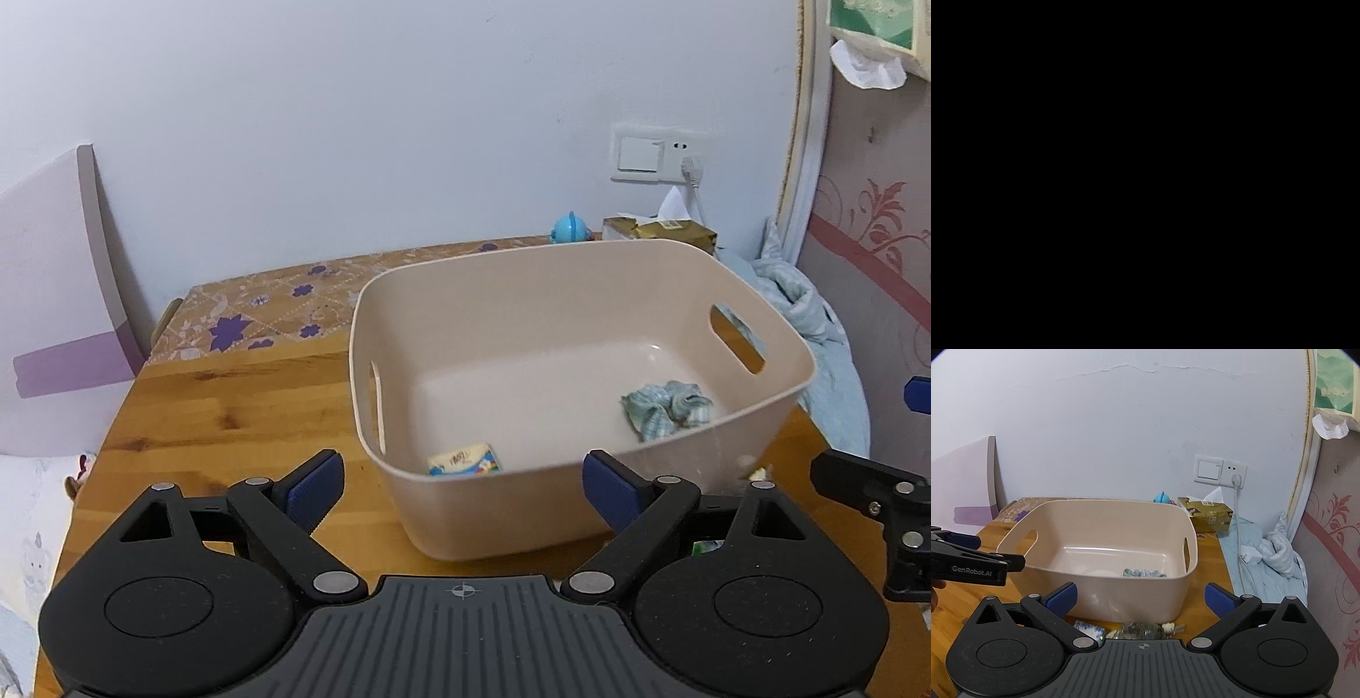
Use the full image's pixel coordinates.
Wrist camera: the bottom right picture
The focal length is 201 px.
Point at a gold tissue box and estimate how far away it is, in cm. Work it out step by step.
Pixel: (1209, 515)
Opposite edges: (1201, 533), (1206, 501)
Apparent size = sqrt((1206 - 1201)^2 + (533 - 501)^2) = 32 px
Physical size ≈ 8.5 cm
Depth = focal length * physical size / apparent size = 201 * 8.5 / 32 = 53.4 cm
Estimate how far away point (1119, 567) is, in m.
0.396
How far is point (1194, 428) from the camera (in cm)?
52.6
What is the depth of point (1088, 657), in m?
0.050
